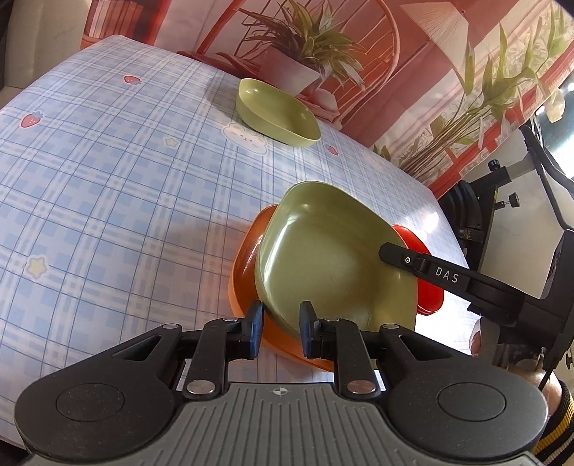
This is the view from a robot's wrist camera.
distance from camera to the point at [79, 285], in inches? -> 5.4 in
Determine the distance from the point at [241, 85] to the point at [79, 285]. [inches] -> 13.1 in
Is the point at [194, 147] less than 5 in out from the lens? -> No
Checking: how far is the point at [54, 328] from my camera right now, in inches? -> 4.4 in
